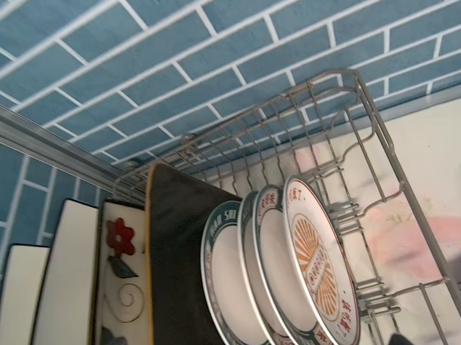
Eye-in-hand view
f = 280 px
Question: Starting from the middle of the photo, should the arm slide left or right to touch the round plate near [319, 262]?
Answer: right

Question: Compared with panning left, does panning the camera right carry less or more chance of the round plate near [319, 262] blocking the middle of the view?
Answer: more

